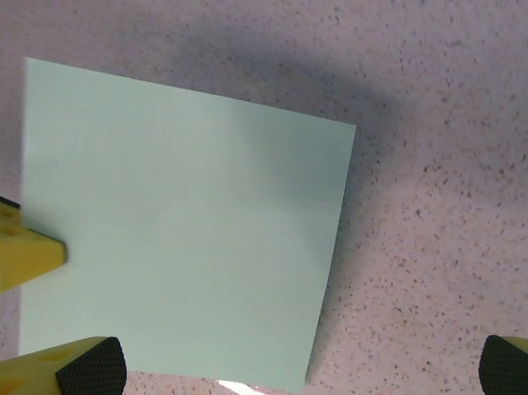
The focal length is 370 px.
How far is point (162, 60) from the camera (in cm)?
40.0
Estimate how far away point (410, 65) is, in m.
0.283
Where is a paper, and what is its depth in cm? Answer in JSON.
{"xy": [181, 242], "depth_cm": 23.4}
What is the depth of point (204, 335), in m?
0.250
